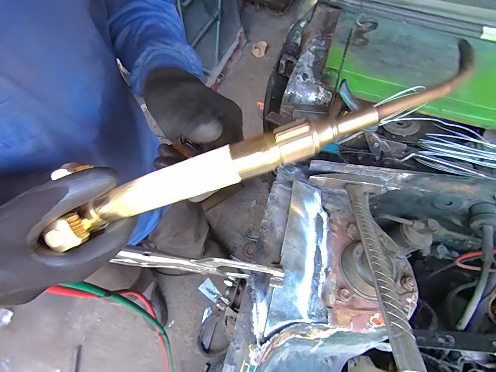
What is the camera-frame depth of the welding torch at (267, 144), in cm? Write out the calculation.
Edge pixels: (46, 242), (474, 60)
Actual size across the view ≈ 31.9 cm
Size in the image = sqrt((474 - 46)^2 + (242 - 60)^2) = 465 px
Focal length ≈ 220 px
Depth = focal length * actual size / size in the image = 220 * 31.9 / 465 = 15.1 cm
